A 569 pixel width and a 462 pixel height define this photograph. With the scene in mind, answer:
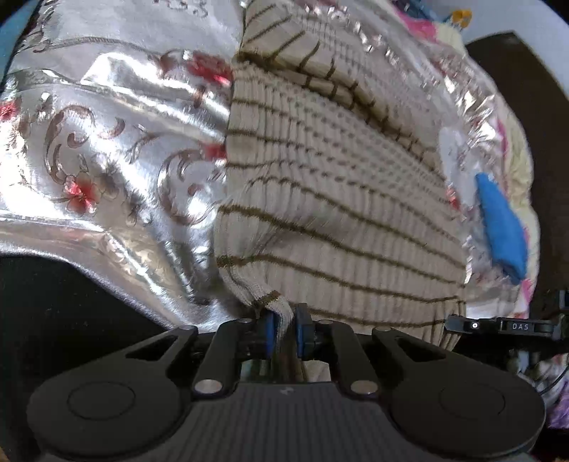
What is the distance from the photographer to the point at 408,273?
0.235 metres

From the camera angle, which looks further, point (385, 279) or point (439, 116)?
point (439, 116)

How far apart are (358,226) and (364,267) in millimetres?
34

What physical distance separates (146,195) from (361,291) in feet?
0.553

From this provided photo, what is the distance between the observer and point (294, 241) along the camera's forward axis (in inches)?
7.08

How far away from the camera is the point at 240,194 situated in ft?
0.495

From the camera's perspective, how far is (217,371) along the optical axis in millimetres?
66

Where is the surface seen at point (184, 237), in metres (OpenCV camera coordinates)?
(-0.060, -0.005, 0.148)

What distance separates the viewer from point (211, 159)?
16.6 centimetres

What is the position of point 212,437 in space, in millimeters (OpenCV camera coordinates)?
(-15, 39, 42)

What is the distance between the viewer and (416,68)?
1.719 feet

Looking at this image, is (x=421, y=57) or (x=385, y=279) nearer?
(x=385, y=279)

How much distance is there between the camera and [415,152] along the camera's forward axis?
1.065 feet

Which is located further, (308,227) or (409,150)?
(409,150)

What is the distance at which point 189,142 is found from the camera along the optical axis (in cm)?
15.8

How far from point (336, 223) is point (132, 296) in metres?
0.144

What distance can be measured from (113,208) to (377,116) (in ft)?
0.948

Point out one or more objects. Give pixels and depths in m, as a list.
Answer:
- shiny silver floral cloth (106, 141): 0.123 m
- blue folded cloth (501, 228): 0.466 m
